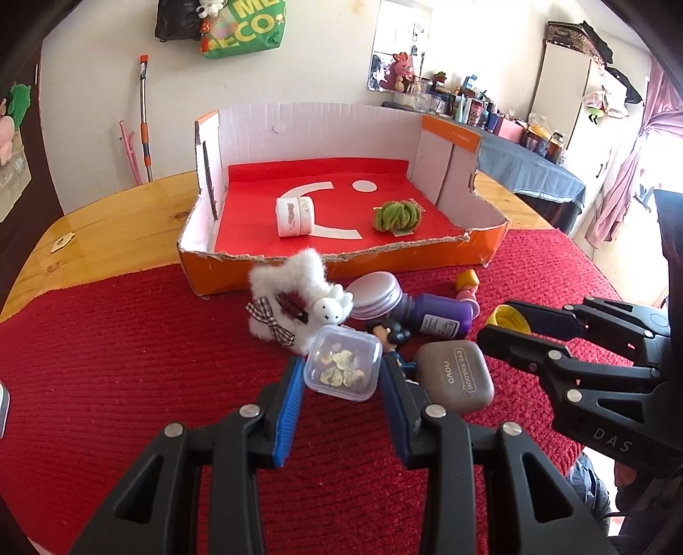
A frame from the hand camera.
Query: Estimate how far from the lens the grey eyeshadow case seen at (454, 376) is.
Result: About 139 millimeters.
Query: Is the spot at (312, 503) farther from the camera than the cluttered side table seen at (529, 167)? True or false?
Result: False.
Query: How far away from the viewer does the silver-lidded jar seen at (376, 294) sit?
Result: About 166 millimeters.
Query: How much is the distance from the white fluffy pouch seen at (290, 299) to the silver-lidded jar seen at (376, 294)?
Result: About 54 millimeters.
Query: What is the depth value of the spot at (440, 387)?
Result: About 133 millimeters.
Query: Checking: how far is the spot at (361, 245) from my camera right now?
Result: About 232 millimeters.
